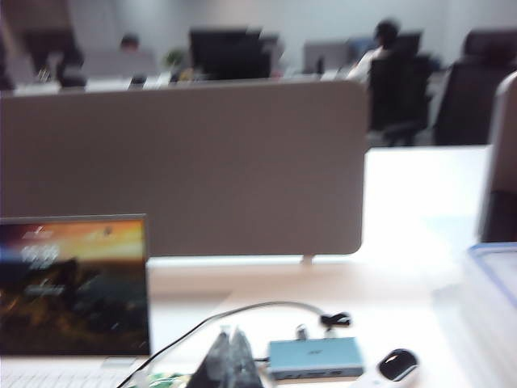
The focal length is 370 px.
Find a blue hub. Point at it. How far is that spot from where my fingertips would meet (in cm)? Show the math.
Where the fingertips would meet: at (228, 336), depth ≈ 9.6 cm
Blue hub: at (316, 357), depth ≈ 47.7 cm
Ahead = object depth - fingertip depth = 47.7 - 9.6 = 38.1 cm
Right of the fingertips ≈ 7.7 cm
Down from the fingertips ≈ 17.6 cm
Straight-line distance = √(ahead² + right² + down²) = √(38.1² + 7.7² + 17.6²) = 42.7 cm
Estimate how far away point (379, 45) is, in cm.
319.8
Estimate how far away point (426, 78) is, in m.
3.01
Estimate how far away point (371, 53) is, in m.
3.11
